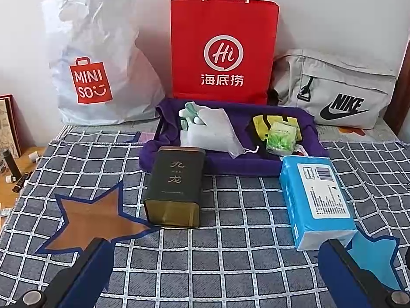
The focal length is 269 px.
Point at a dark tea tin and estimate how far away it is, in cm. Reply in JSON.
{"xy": [174, 186], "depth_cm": 38.0}
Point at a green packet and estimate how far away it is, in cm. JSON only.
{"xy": [282, 139], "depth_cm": 52.5}
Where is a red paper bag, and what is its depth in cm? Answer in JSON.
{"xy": [222, 49], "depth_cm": 54.3}
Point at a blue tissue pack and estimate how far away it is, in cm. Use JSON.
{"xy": [317, 200], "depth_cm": 38.2}
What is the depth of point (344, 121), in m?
0.640
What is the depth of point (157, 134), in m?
0.528
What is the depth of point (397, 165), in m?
0.553
